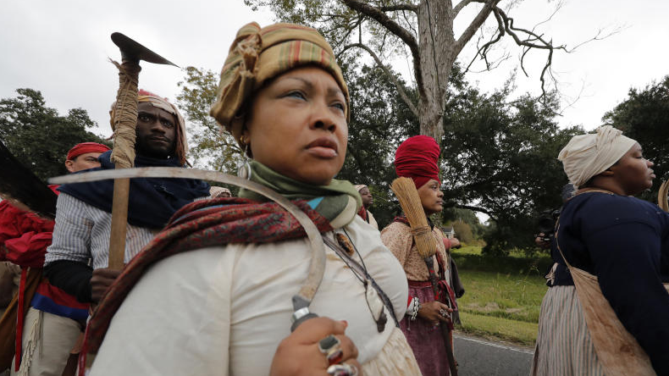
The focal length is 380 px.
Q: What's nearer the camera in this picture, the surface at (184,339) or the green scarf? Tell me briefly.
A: The nearer one is the surface at (184,339).
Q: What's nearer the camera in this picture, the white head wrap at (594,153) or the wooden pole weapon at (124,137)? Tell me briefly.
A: The nearer one is the wooden pole weapon.
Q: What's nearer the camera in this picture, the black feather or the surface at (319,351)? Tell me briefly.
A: The nearer one is the surface at (319,351).
